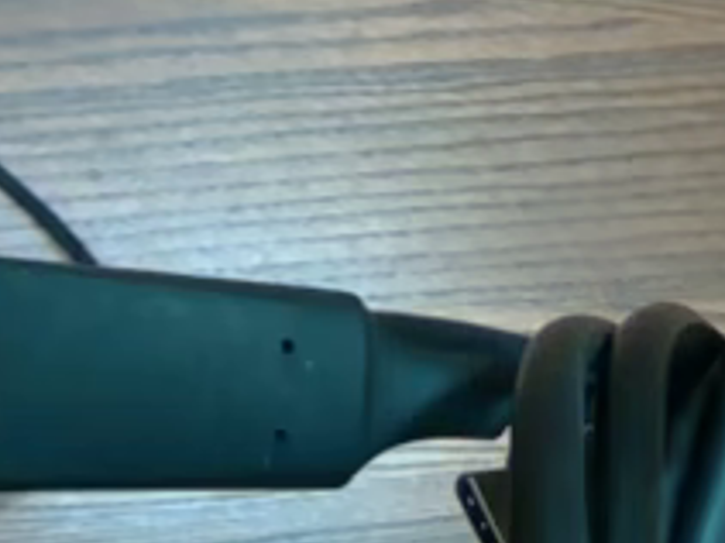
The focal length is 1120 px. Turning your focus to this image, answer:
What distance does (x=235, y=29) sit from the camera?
407 millimetres

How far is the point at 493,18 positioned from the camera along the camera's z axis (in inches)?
17.14

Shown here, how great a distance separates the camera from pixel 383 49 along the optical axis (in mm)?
419

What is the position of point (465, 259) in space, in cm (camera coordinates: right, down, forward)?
(3.8, -0.4, 40.9)

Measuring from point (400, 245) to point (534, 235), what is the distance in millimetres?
52

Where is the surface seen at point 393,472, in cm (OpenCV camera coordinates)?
(1.1, 6.8, 38.2)

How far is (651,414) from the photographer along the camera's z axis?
81 mm

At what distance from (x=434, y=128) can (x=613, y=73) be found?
82 millimetres

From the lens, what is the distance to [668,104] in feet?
1.472

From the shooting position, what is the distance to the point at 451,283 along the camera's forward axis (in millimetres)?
405

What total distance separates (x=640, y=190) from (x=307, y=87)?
0.435 feet

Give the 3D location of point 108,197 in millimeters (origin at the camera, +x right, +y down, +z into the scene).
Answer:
(-76, -22, 382)

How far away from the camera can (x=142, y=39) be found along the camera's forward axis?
397mm

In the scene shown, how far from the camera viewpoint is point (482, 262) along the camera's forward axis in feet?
1.344

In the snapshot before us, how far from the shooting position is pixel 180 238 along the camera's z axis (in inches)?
15.12
